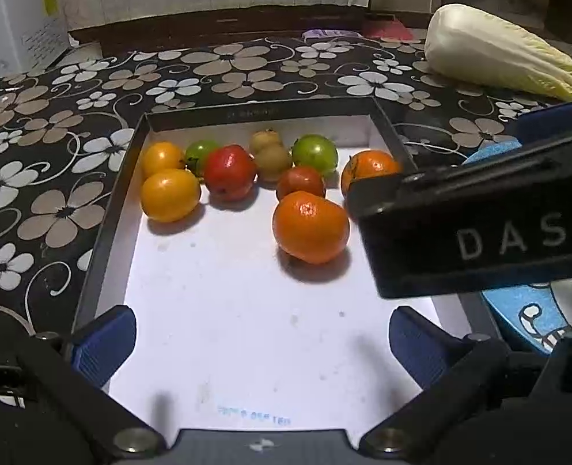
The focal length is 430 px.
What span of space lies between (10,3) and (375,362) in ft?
6.15

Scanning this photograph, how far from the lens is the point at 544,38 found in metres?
2.13

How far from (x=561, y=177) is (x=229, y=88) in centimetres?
39.5

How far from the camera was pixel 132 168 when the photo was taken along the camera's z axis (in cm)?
26.8

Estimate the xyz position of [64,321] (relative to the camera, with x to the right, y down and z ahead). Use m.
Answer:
(-0.124, 0.052, 0.217)

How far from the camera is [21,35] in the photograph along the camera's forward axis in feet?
4.67

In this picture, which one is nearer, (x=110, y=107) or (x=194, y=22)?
(x=110, y=107)

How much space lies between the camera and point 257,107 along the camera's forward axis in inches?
12.04

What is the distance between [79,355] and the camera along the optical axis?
0.10 metres

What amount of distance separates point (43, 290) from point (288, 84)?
1.022 ft

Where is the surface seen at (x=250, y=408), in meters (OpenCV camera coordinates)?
(-0.015, 0.079, 0.181)

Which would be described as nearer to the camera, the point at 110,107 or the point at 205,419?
the point at 205,419

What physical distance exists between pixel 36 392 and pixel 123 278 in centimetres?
16.2

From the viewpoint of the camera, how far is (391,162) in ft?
0.84

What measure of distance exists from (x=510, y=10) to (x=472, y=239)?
3.35 m

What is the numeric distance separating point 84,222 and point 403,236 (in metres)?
0.24

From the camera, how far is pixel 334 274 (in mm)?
239

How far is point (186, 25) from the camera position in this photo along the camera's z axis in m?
1.63

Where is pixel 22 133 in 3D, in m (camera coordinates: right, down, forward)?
(-0.270, -0.099, 0.374)

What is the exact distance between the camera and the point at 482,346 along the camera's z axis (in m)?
0.09

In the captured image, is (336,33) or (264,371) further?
(336,33)

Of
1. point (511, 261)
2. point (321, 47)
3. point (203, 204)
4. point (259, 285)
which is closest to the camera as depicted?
point (511, 261)

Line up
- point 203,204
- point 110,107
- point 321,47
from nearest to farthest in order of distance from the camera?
point 203,204, point 110,107, point 321,47
